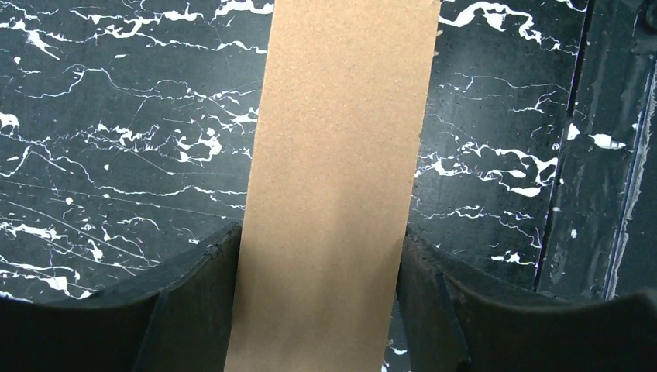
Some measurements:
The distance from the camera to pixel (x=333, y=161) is 4.9 in.
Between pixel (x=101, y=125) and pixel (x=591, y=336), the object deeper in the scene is pixel (x=101, y=125).
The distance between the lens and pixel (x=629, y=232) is 12.1 in.
